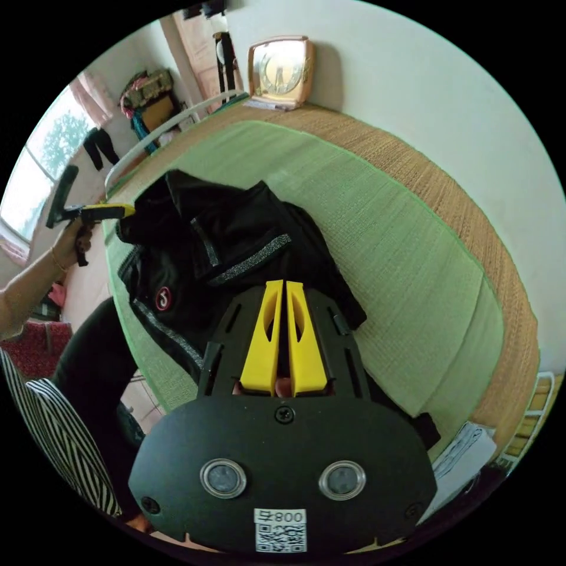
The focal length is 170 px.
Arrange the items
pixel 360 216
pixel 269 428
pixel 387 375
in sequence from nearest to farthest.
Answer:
pixel 269 428 → pixel 387 375 → pixel 360 216

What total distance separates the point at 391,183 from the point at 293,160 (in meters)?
0.23

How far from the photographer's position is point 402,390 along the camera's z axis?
7.15 inches

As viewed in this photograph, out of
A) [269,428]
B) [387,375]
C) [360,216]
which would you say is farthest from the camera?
[360,216]

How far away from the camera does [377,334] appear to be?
20.6cm

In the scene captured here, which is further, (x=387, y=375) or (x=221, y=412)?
(x=387, y=375)

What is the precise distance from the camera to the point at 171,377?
0.695 ft

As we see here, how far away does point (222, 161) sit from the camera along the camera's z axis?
1.117 feet

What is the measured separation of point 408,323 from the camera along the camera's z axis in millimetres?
207

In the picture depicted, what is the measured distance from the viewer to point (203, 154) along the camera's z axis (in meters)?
0.37

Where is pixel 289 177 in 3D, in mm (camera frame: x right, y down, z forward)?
(10, -225, 299)

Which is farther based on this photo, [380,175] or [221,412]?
[380,175]

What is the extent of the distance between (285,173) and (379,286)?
0.29 m

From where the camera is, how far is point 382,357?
19.7 cm

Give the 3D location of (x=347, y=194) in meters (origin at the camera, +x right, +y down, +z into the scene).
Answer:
(0.122, -0.180, 0.279)

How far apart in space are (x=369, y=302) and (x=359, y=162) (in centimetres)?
33.4

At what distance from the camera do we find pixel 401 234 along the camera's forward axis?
9.75 inches

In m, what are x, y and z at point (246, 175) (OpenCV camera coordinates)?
(-0.082, -0.244, 0.311)

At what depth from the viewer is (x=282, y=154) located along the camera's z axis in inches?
13.02

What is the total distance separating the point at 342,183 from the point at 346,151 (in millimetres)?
147

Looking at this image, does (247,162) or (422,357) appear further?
(247,162)

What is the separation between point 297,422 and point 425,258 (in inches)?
12.83

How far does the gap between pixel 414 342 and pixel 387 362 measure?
2.21 inches
